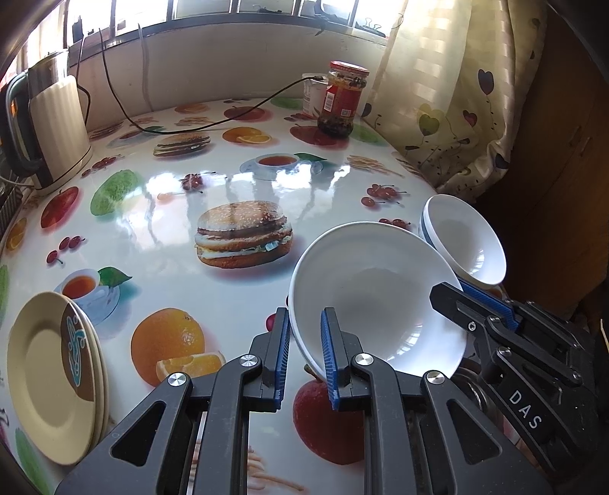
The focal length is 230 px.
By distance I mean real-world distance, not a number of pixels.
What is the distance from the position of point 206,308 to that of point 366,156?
32.8cm

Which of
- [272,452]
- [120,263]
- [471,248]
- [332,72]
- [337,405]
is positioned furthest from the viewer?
[332,72]

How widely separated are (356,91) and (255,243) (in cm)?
30.2

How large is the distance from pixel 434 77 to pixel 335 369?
55.4 centimetres

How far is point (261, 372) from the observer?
0.250 feet

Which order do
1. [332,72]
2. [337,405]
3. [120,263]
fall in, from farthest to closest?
[332,72], [120,263], [337,405]

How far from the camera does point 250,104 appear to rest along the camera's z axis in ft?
1.412

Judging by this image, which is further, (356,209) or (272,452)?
(356,209)

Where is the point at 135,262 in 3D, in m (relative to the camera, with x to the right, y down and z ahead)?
(-0.157, 0.006, 0.179)

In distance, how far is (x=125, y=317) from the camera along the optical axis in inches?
5.86

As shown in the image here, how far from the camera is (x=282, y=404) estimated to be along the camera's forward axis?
13.9 cm

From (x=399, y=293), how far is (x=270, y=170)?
21.8cm

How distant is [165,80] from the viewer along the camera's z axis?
34.2 centimetres

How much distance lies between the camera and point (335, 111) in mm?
337

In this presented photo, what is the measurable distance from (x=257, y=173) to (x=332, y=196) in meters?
0.098

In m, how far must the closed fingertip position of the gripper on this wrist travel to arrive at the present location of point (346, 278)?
0.038

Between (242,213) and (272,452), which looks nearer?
(272,452)

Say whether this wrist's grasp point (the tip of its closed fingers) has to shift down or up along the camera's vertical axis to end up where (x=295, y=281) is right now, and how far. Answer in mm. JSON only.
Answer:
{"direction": "up", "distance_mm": 22}

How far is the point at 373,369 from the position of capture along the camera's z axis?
0.072 metres

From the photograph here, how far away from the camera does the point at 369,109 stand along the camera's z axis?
0.472m

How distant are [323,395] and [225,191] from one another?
0.744 feet

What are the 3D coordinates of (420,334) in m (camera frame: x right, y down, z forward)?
(0.079, 0.053, 0.136)

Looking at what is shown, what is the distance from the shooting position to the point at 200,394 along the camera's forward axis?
62 mm

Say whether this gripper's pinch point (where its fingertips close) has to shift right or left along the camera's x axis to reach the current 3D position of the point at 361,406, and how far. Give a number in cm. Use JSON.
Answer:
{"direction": "right", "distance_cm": 2.0}

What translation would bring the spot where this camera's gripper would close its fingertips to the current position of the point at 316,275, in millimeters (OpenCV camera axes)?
(8, -23, 5)

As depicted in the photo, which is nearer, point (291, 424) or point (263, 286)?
point (291, 424)

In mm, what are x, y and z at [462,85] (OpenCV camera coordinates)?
(411, -437, 374)
